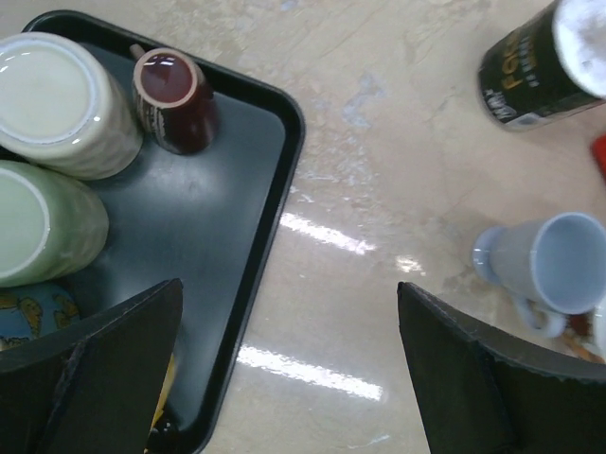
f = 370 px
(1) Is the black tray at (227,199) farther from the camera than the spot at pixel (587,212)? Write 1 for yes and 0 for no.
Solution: 0
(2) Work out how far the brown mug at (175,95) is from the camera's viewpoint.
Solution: 25.1 centimetres
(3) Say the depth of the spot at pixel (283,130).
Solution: 35.2 centimetres
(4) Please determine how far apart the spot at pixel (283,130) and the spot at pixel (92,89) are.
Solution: 16.2 centimetres
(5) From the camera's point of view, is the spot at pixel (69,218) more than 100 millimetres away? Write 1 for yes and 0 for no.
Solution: 1
